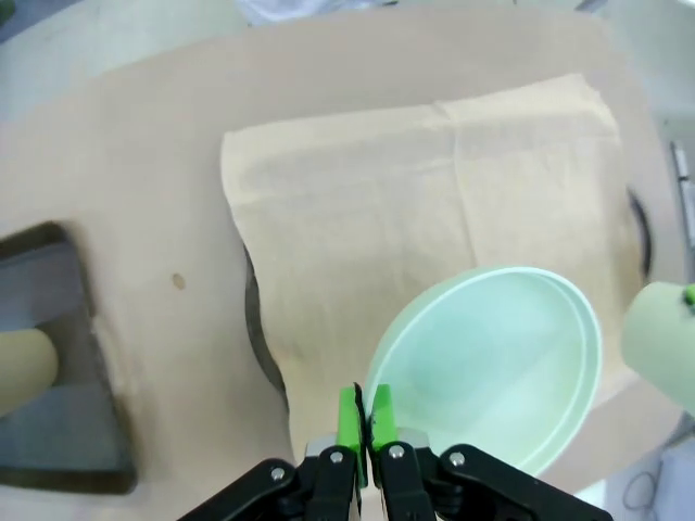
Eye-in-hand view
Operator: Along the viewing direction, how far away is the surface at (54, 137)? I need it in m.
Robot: 0.297 m
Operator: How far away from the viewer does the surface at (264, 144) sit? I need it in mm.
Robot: 327 mm
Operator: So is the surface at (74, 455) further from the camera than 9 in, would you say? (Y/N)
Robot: Y
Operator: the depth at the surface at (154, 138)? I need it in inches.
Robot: 12.5 in
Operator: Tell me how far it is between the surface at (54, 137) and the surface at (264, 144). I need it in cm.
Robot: 21.5 cm
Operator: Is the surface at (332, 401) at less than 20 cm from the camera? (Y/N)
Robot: N
